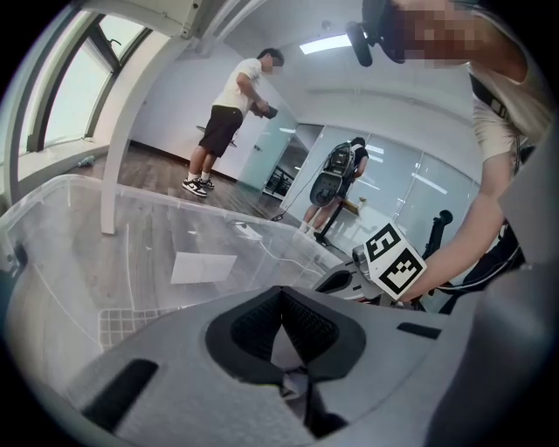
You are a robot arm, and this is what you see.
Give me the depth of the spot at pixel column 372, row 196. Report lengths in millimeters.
About 2069 millimeters from the camera.

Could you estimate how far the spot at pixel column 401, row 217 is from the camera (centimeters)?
Roughly 174.5 centimeters from the viewpoint.

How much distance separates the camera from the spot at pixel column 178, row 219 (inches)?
The depth is 8.2 inches.

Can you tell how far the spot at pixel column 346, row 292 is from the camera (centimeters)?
It's 17.8 centimeters away.

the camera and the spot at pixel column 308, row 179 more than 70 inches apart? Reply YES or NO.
YES

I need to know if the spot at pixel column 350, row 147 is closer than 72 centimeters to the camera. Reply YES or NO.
NO

